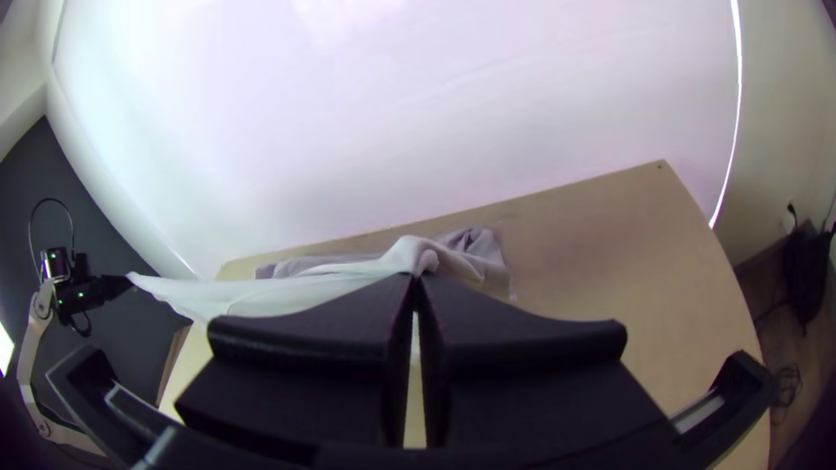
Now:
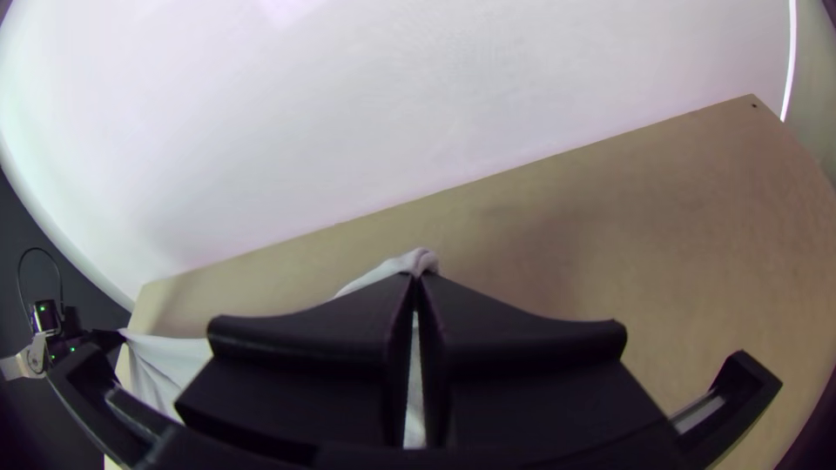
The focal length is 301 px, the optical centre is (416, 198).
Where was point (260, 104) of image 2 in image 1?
[401, 156]
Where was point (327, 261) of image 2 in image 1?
[425, 236]
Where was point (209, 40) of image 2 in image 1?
[377, 121]
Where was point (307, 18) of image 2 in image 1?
[433, 124]
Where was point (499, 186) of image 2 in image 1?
[510, 205]
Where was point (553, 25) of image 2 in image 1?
[538, 136]
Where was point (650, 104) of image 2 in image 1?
[589, 168]
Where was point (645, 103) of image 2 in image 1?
[586, 168]
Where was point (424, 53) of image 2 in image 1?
[482, 146]
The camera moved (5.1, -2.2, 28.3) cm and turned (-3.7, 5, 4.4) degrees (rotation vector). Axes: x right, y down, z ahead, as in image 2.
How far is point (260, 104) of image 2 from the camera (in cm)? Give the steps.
In image 1: (401, 156)
Lens distortion: too large to triangulate
Depth by eye ≈ 21.4 cm
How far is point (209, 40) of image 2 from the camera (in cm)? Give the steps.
In image 1: (377, 121)
Lens distortion: too large to triangulate
Depth by eye ≈ 17.1 cm
